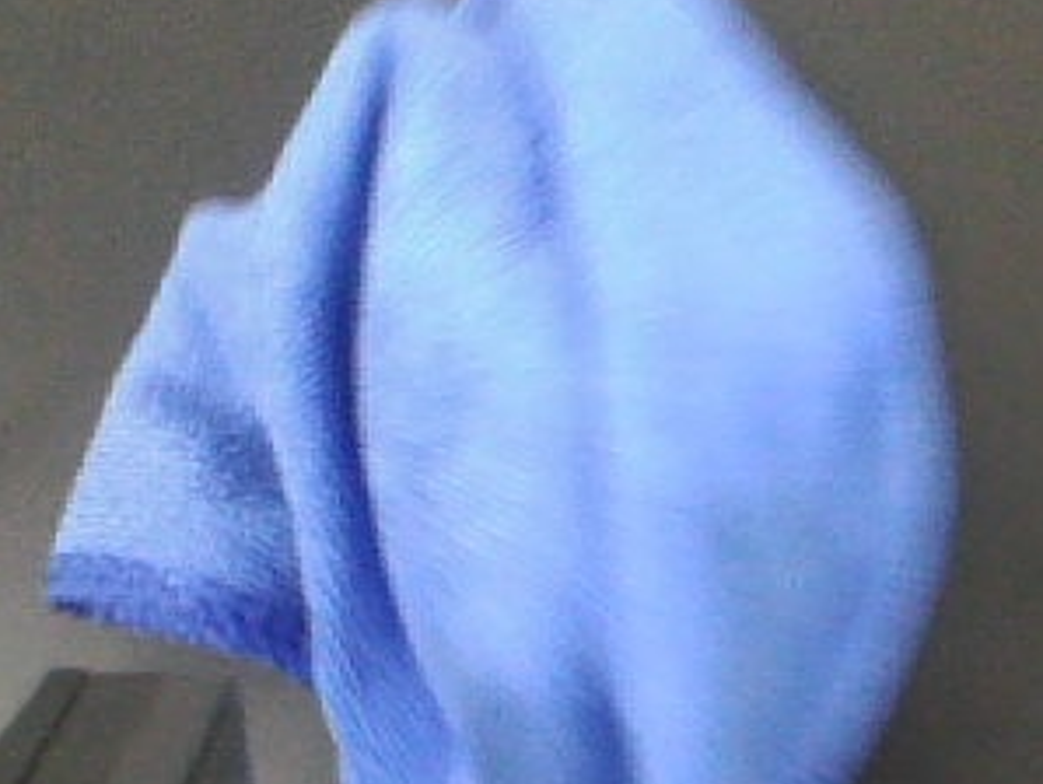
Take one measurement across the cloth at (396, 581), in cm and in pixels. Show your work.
True span ≈ 11.4 cm
Edges: (50, 581), (939, 581)
Span in pixels = 939 - 50 = 889 px
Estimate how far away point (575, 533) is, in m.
0.20
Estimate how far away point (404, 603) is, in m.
0.20
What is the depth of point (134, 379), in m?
0.22
